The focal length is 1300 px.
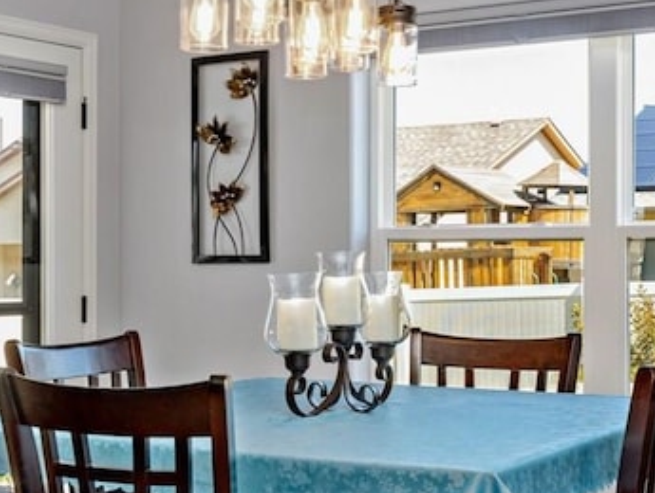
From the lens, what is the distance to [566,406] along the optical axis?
2963 mm

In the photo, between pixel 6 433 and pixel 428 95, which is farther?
pixel 428 95

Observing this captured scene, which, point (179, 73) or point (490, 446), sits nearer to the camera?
point (490, 446)

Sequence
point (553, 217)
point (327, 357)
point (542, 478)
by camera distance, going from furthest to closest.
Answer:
point (553, 217), point (327, 357), point (542, 478)

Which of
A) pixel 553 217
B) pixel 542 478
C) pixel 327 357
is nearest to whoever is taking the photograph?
pixel 542 478

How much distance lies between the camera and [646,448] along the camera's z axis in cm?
229

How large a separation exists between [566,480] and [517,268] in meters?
1.89

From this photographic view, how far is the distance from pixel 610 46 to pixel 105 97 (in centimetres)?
198

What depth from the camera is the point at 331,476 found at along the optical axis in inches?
88.4

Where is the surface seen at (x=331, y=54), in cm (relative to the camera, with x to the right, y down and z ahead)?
(1, -44, 296)

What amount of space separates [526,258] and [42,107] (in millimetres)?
1853

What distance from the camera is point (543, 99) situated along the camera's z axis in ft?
13.8

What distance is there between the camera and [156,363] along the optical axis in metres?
4.95

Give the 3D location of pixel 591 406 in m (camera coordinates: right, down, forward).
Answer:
(0.60, 0.37, 2.96)

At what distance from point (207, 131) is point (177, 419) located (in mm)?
2764

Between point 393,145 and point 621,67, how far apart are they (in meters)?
0.87

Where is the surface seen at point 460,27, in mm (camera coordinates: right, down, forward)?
(436, -718, 4257)

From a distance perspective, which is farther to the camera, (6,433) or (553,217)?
(553,217)

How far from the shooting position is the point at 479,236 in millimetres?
4296

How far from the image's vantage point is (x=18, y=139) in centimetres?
467

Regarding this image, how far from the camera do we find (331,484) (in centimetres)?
224

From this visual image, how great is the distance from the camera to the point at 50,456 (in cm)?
244

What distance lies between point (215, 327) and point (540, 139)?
55.7 inches
